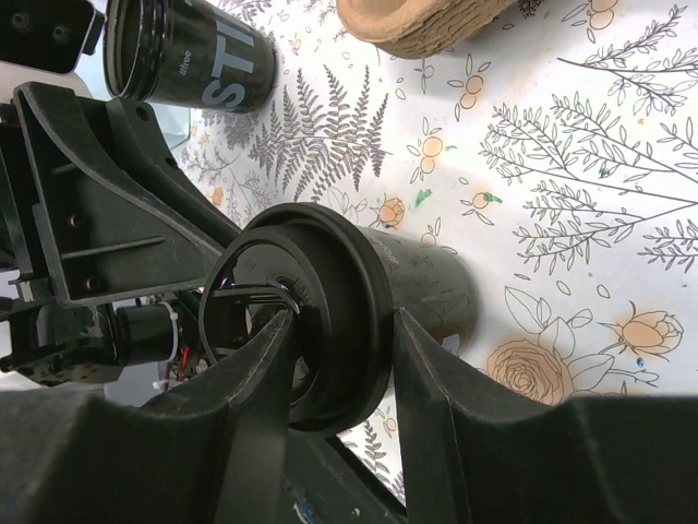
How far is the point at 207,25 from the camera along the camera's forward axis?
0.287 m

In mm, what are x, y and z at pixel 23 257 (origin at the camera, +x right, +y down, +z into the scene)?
(-150, -4, 194)

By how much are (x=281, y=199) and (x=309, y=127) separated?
60mm

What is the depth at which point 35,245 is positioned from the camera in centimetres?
19.7

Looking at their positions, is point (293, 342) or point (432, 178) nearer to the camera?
point (293, 342)

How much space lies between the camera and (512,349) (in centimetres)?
20.2

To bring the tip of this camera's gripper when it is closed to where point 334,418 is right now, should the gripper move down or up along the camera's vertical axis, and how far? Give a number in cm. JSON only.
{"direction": "down", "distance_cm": 3.2}

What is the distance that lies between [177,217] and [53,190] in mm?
59

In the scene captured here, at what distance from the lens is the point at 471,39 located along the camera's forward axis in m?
0.215

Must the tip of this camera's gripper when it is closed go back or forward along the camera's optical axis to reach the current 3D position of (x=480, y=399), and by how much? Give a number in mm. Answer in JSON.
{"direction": "back", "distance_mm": 74}

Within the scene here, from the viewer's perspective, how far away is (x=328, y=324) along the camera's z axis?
0.131m

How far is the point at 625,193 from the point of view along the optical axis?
0.167m

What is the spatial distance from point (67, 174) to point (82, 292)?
0.179 feet

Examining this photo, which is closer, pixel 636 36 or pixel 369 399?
pixel 369 399

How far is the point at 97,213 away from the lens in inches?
7.71

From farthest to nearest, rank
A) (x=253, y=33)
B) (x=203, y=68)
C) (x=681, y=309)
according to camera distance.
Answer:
(x=253, y=33)
(x=203, y=68)
(x=681, y=309)

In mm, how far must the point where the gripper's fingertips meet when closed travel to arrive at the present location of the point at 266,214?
51

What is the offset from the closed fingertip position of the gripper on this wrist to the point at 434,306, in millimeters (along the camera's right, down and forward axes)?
(38, -2, 33)

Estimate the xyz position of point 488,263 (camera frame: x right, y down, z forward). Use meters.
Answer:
(0.068, -0.002, 0.210)

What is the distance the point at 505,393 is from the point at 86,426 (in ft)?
0.225

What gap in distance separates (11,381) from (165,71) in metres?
0.289

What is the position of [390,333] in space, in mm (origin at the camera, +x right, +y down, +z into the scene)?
(14, 22, 141)

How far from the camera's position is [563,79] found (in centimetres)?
18.4

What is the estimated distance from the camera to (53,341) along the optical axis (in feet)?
1.173

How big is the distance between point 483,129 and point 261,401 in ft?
0.590

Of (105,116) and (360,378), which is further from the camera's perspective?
(105,116)

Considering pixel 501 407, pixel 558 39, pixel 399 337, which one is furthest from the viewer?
pixel 558 39
